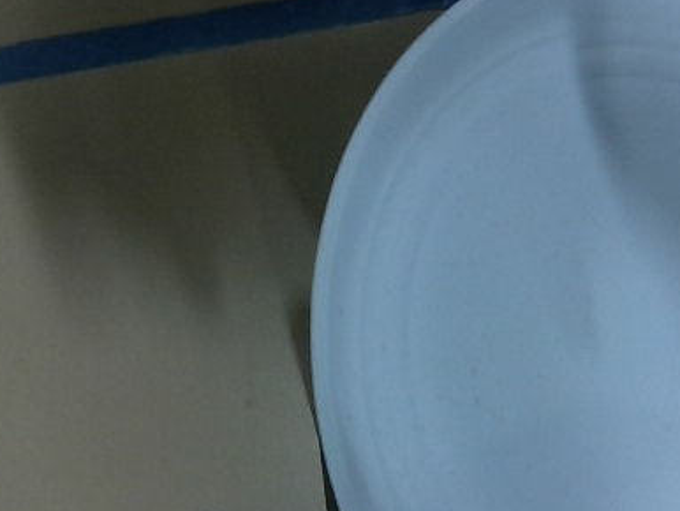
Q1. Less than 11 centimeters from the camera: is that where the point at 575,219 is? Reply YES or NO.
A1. NO

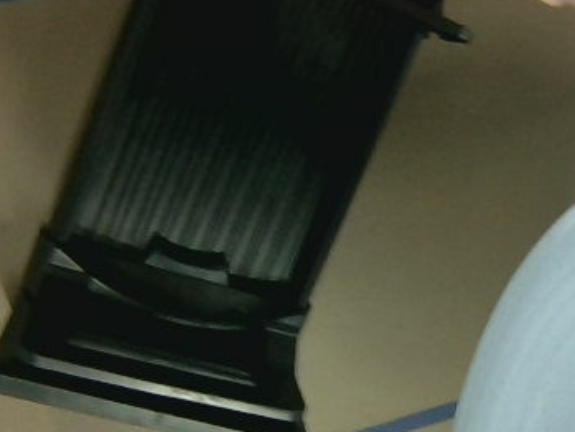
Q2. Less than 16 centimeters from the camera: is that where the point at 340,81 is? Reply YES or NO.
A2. NO

